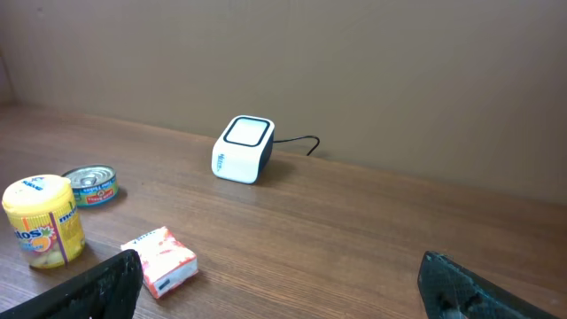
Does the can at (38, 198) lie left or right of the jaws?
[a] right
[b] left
[b] left
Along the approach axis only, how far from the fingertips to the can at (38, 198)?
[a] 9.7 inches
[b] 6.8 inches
[b] 6.8 inches
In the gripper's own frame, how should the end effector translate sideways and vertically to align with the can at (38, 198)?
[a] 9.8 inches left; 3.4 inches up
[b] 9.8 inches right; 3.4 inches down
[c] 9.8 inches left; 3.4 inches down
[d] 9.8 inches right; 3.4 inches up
[c] 9.8 inches left; 3.4 inches down
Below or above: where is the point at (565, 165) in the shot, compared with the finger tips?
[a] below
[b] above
[b] above
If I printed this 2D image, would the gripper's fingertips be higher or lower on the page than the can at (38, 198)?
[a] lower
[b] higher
[a] lower
